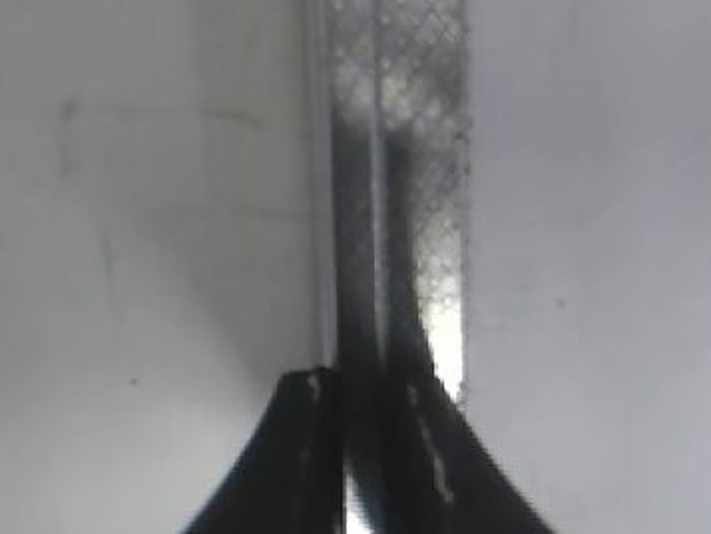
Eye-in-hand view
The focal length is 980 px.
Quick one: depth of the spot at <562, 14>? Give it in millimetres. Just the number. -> 111
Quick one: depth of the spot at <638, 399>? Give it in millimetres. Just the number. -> 130
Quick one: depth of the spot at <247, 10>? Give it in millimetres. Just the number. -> 108
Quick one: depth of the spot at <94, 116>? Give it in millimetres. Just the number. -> 110
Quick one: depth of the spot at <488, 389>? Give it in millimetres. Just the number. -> 127
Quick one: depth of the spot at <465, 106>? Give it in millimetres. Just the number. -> 114
